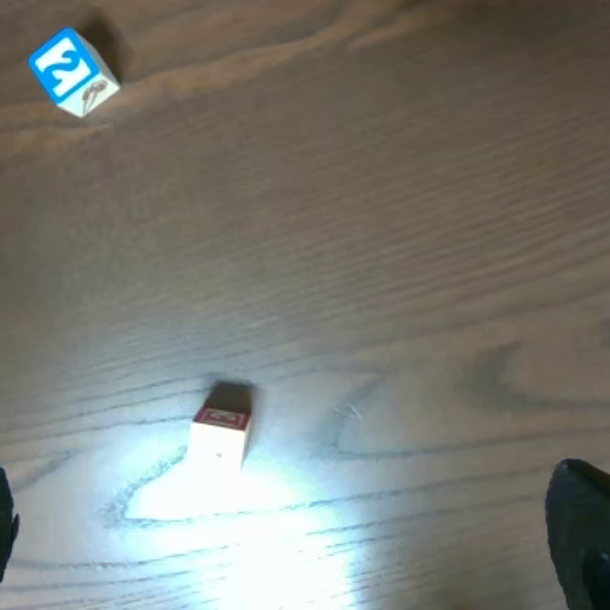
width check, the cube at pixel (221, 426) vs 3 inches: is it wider No
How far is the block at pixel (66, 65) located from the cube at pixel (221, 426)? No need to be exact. I'd say 8 inches.
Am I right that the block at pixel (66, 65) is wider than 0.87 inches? Yes
